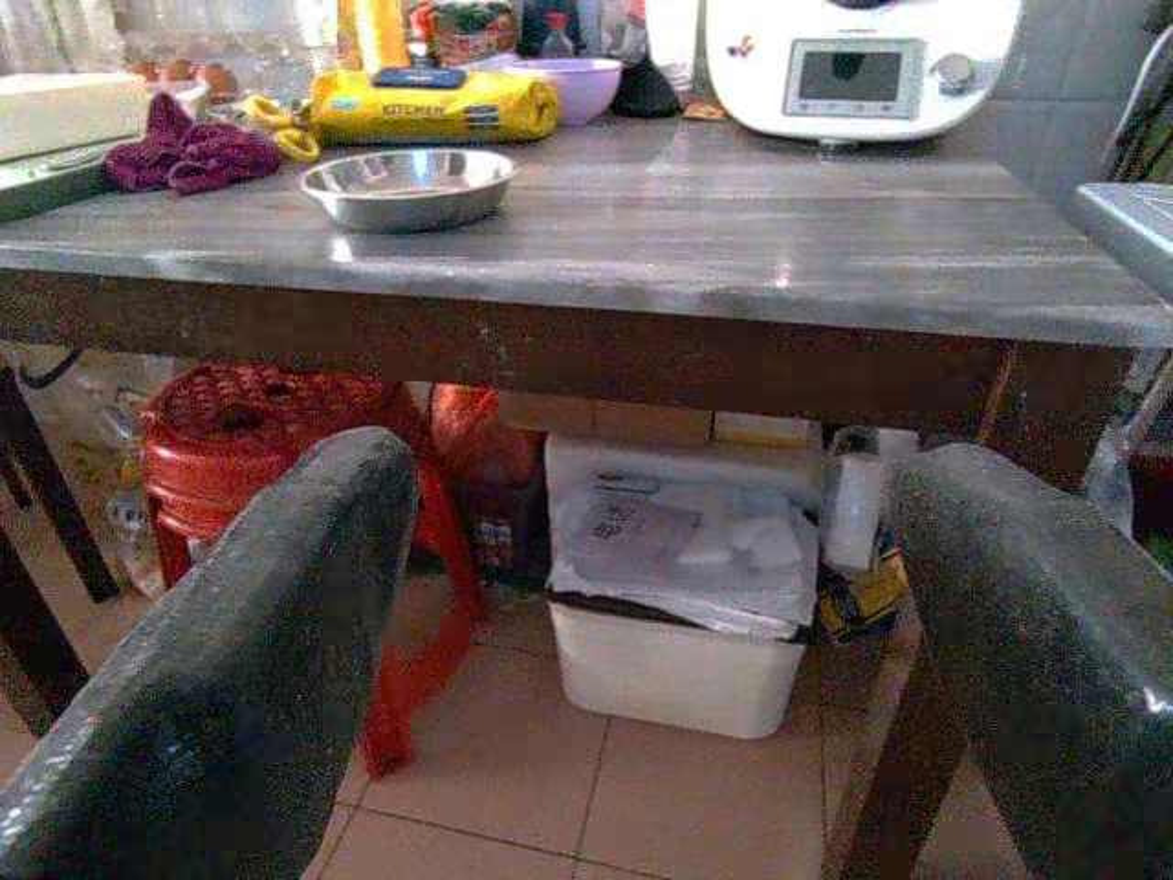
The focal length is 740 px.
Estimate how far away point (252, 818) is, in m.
0.06
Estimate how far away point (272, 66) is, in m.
1.04
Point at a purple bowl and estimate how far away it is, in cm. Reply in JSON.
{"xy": [583, 81], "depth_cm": 84.2}
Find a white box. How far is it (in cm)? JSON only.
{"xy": [646, 670], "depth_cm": 94.8}
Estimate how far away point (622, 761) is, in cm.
96.7
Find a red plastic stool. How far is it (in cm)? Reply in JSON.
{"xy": [226, 429], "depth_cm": 79.6}
